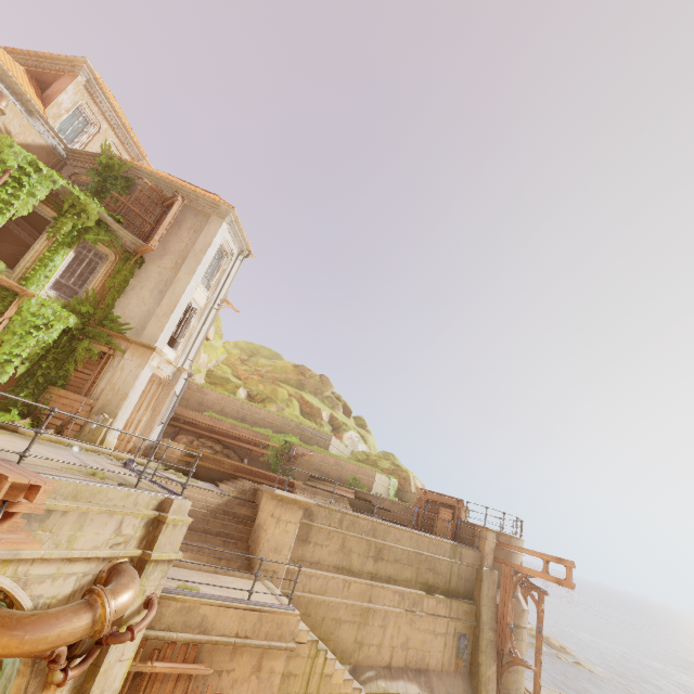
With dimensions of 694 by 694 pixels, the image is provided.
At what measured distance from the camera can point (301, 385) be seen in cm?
3481

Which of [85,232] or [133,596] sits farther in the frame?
[85,232]

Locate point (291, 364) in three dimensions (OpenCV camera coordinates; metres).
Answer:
(-5.93, 1.90, 36.84)

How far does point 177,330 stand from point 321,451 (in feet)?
36.2

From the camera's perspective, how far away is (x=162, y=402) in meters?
17.2

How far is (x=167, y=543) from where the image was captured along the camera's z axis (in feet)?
23.6

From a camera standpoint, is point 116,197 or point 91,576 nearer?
point 91,576

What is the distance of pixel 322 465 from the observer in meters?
20.8

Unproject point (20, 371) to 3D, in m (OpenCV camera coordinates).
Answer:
(-12.40, 0.93, 13.16)

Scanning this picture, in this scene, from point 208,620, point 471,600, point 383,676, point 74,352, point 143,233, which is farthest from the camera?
point 143,233

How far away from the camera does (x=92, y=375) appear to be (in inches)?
576

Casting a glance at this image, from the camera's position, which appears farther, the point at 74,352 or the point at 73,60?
the point at 73,60

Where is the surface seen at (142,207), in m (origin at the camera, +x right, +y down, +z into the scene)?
(-9.97, -6.80, 16.92)

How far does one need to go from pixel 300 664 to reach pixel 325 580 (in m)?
3.46

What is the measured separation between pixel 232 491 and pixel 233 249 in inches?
530

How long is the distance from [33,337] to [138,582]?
39.4 feet

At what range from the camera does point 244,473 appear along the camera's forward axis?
55.7ft

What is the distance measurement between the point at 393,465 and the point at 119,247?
74.6 feet

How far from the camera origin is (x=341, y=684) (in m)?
9.23

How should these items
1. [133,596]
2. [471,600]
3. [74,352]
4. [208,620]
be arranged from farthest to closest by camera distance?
1. [471,600]
2. [74,352]
3. [208,620]
4. [133,596]

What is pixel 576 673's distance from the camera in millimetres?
31875

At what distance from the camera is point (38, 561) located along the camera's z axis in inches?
211

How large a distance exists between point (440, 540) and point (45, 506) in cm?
1500
